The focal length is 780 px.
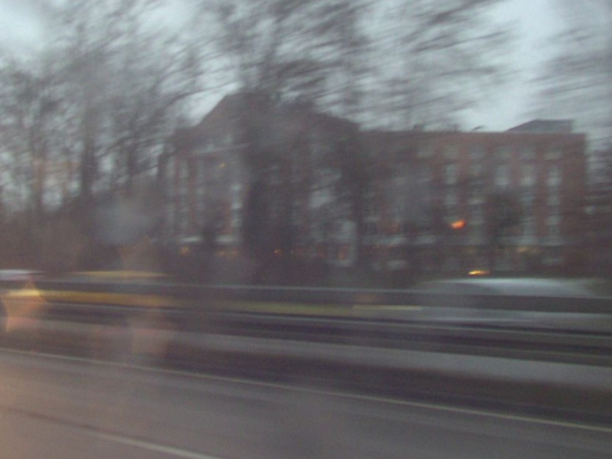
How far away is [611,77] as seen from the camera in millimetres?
33109

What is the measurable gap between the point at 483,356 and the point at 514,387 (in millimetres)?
495

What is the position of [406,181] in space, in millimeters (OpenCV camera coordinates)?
(3683, -1789, 30782)

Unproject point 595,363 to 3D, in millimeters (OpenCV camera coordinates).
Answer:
(3063, 1416, 9016)

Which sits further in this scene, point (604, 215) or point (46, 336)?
point (604, 215)

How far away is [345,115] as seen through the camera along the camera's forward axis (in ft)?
118

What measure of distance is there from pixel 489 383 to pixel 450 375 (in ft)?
2.37

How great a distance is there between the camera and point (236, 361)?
11193 millimetres

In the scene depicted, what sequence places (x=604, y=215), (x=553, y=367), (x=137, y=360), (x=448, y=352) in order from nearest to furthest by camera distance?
(x=553, y=367) < (x=448, y=352) < (x=137, y=360) < (x=604, y=215)

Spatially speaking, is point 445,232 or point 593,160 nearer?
point 593,160

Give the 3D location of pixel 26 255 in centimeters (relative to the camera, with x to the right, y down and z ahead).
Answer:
(-2009, 177, 5374)

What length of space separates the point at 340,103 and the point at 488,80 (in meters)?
6.23

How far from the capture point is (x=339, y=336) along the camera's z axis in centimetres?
1062

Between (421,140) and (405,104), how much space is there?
570 centimetres

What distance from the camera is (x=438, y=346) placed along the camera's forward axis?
986cm

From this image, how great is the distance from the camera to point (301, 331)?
1092cm

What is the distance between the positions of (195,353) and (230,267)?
76.0 feet

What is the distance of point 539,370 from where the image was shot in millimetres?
9674

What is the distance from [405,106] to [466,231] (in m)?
8.70

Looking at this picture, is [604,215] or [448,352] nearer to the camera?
[448,352]

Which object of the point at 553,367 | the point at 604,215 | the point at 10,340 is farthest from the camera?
the point at 604,215

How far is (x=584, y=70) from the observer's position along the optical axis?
35.3 meters

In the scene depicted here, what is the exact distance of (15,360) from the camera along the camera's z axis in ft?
37.8
